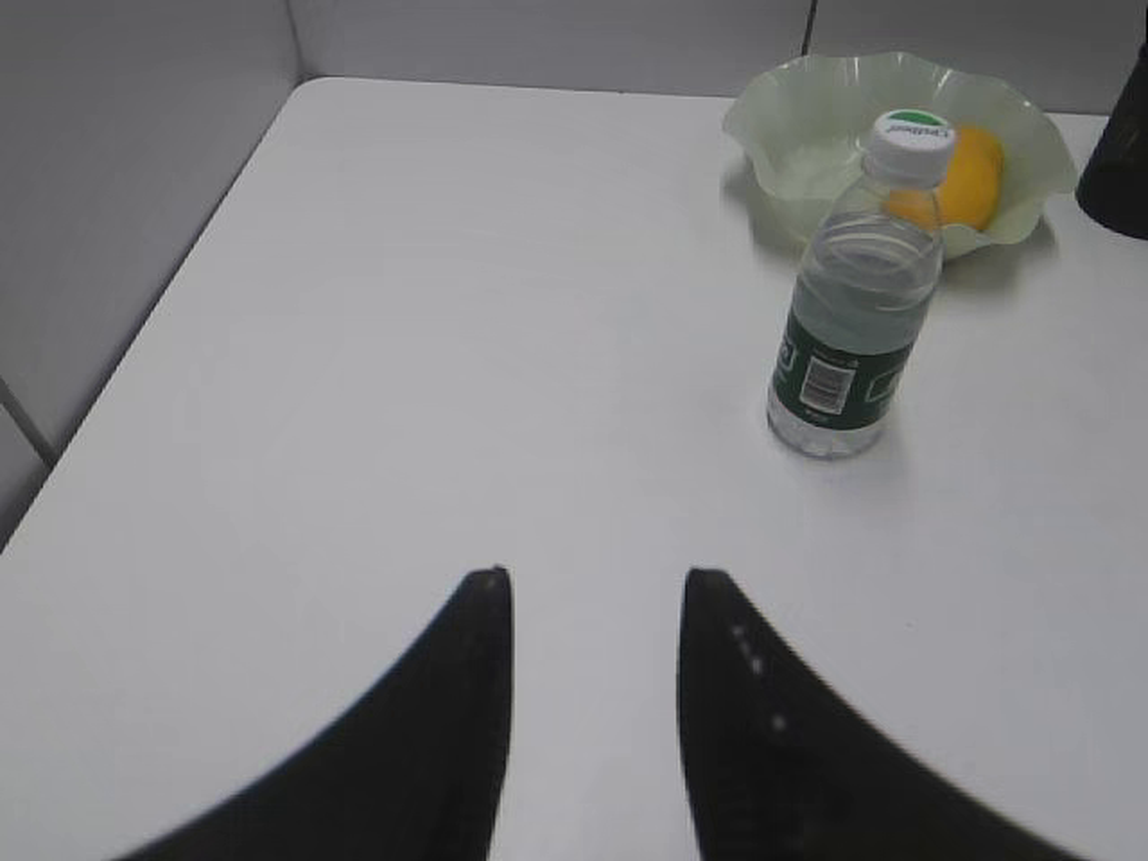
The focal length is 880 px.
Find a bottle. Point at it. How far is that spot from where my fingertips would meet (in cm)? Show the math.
Where the fingertips would meet: pixel (590, 631), depth ≈ 12.0 cm
Bottle: pixel (870, 264), depth ≈ 37.1 cm
Forward = object depth - fingertip depth = 37.1 - 12.0 = 25.1 cm
Right of the fingertips ≈ 12.2 cm
Down from the fingertips ≈ -8.8 cm
Distance = √(forward² + right² + down²) = √(25.1² + 12.2² + (-8.8)²) = 29.3 cm
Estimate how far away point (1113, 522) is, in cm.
42.5
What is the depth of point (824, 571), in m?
0.406
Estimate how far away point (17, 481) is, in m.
0.431
